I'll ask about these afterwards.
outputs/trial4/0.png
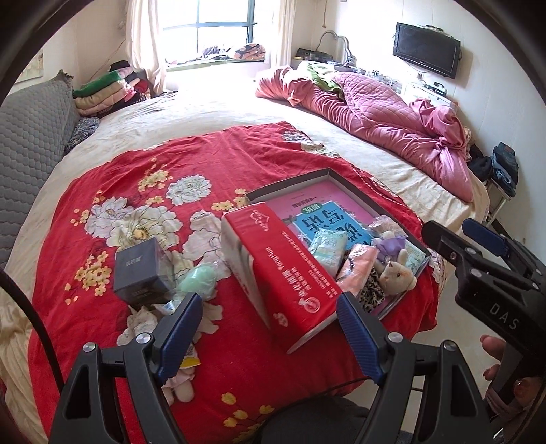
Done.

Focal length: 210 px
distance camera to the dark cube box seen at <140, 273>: 22.8 cm.
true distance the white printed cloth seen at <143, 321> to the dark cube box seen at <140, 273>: 6.2 cm.
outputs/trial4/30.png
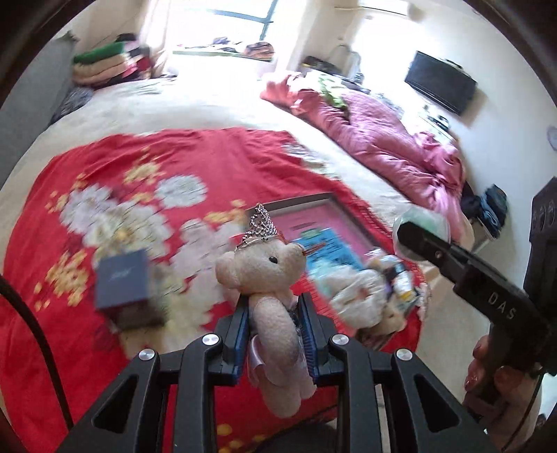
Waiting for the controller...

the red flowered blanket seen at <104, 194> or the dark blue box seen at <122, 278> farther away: The red flowered blanket.
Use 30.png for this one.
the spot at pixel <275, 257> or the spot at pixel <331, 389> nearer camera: The spot at pixel <275, 257>.
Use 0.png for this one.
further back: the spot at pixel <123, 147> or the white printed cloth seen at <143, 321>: The spot at pixel <123, 147>.
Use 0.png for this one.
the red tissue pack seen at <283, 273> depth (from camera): 21.5 cm.
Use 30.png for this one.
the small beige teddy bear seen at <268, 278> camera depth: 10.6 cm.
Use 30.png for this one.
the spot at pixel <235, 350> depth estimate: 7.4 cm.
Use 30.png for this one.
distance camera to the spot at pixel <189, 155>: 47.4 cm.
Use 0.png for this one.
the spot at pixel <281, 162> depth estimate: 50.7 cm.
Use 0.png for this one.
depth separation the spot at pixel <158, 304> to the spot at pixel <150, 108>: 74.3 cm.
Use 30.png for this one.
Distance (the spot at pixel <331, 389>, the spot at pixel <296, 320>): 21.7 cm.
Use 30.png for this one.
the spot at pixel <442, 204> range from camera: 61.4 cm.
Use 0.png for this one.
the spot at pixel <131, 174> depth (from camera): 45.2 cm.
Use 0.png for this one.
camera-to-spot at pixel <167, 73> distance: 176.8 cm.
